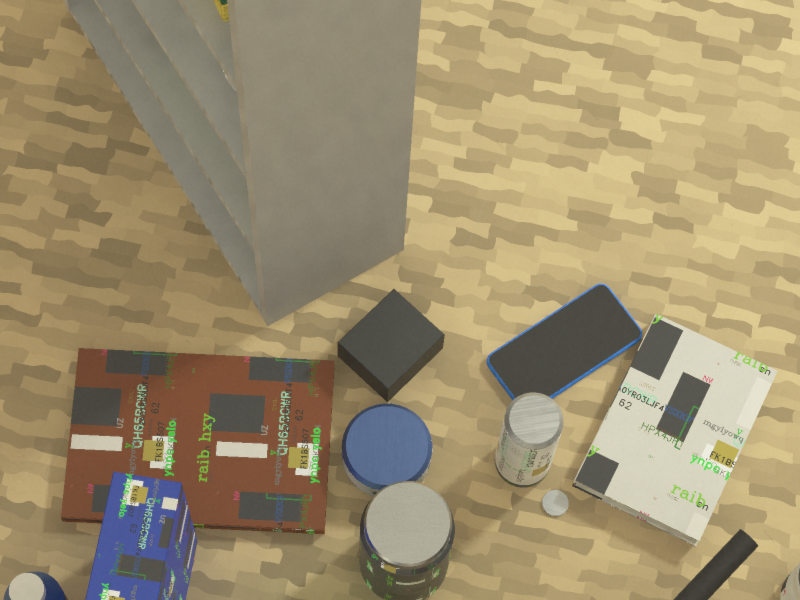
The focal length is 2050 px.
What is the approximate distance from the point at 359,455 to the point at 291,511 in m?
0.082

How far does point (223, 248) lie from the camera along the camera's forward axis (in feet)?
6.583

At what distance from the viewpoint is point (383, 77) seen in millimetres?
1640

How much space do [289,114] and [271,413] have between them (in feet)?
1.413

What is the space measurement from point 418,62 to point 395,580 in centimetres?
57.0

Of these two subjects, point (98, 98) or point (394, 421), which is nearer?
point (394, 421)

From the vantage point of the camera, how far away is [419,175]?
6.735 feet

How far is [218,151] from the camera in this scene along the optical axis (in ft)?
6.124

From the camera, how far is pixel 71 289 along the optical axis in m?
2.000

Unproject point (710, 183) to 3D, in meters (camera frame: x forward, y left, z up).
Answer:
(2.058, -0.312, 0.117)

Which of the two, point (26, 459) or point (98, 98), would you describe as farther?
point (98, 98)

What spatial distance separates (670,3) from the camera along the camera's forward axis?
2130 mm

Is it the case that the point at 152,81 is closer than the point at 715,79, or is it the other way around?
the point at 152,81

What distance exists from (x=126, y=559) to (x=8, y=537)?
9.90 inches

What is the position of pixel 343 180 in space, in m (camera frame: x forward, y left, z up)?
(1.779, 0.049, 0.104)

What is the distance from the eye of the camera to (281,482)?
6.308ft

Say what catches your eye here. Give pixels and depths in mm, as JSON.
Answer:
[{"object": "jar", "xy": [405, 541], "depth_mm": 1774}, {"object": "phone", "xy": [565, 345], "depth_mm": 1983}]

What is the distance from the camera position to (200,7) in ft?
5.102
